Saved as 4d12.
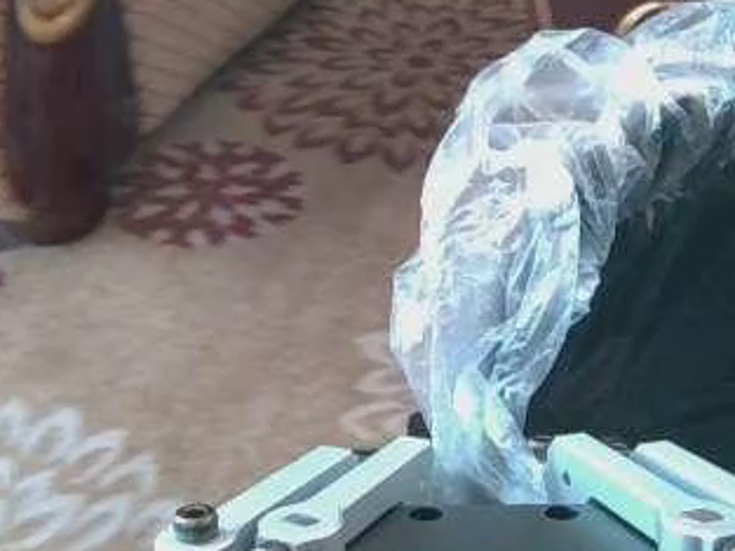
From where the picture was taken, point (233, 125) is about 120 cm away.
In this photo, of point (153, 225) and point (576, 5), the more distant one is point (153, 225).
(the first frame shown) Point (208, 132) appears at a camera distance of 119 cm.
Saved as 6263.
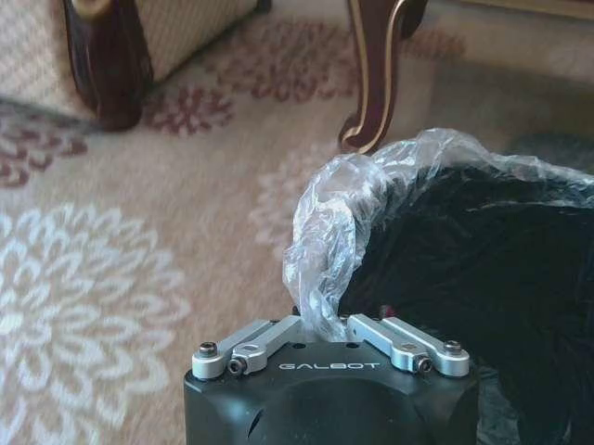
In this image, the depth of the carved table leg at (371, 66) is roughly 65 cm.
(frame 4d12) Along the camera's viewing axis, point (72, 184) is 95 cm out.
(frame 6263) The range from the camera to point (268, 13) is 135 cm.
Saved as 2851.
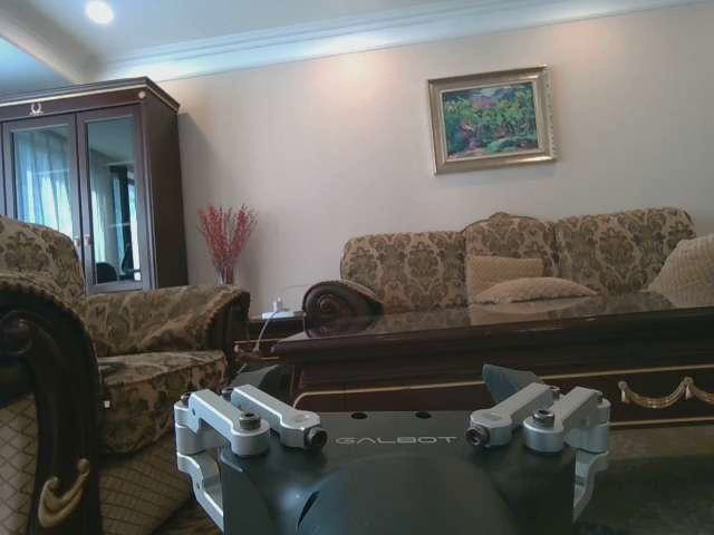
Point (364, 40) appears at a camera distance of 318 cm.
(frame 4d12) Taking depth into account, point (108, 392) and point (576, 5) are 53 cm apart.
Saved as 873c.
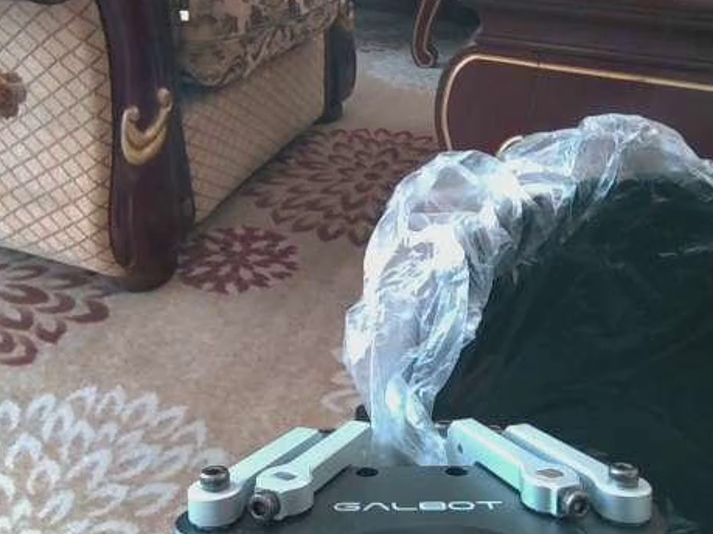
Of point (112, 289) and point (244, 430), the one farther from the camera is point (112, 289).
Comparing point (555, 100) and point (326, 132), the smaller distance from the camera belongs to point (555, 100).
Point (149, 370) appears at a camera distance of 88 cm.
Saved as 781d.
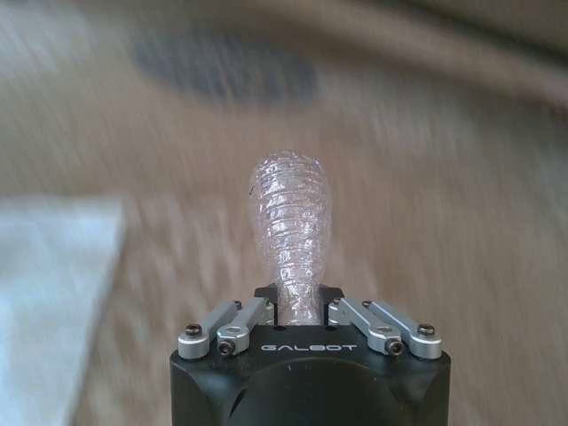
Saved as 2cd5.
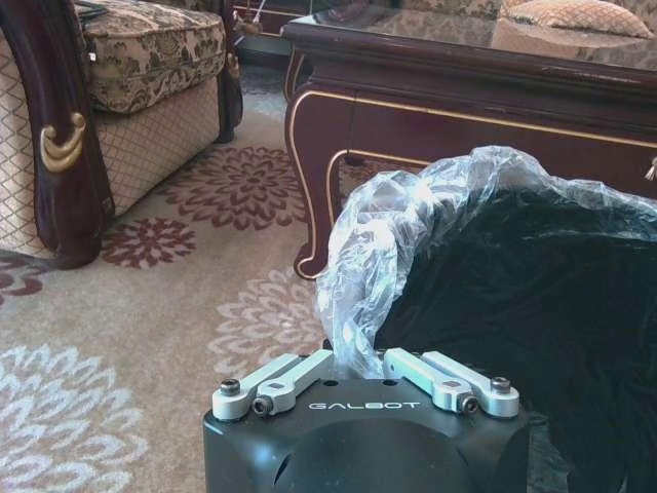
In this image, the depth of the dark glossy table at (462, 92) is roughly 66 cm.
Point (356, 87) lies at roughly 69 cm from the camera.
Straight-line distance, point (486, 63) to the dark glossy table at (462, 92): 6 cm.
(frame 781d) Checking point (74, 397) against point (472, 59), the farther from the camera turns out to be point (472, 59).
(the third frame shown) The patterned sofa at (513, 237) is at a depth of 271 cm.
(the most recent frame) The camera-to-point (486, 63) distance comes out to 61 cm.
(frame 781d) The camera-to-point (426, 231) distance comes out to 43 cm.
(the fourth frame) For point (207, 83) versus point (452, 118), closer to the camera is point (452, 118).
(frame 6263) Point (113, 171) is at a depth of 72 cm.
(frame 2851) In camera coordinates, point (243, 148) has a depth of 324 cm.
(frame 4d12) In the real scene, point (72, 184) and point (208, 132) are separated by 28 cm, point to point.
